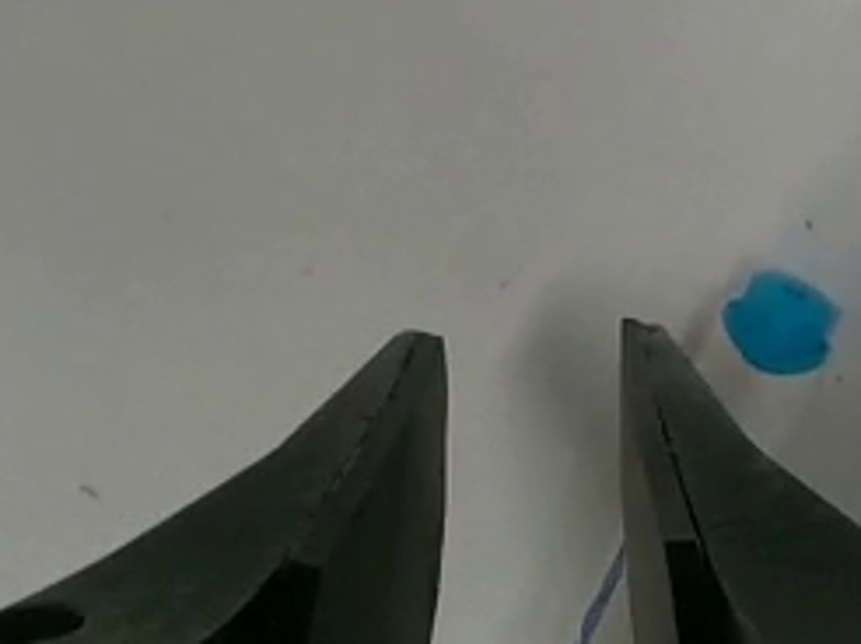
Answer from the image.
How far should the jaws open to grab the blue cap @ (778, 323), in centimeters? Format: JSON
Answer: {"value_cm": 1.3}
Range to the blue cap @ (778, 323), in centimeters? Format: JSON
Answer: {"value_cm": 16.2}
